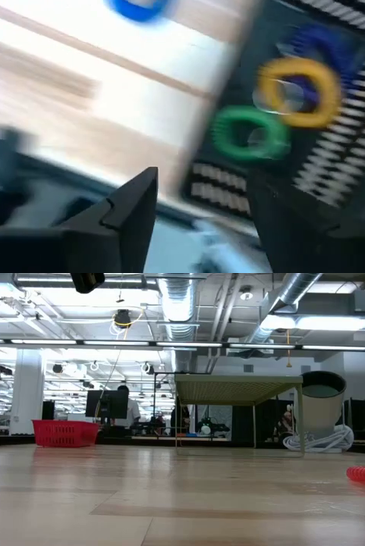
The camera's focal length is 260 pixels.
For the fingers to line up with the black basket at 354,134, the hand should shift 109mm to the right.
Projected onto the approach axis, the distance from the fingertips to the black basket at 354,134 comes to 65mm.
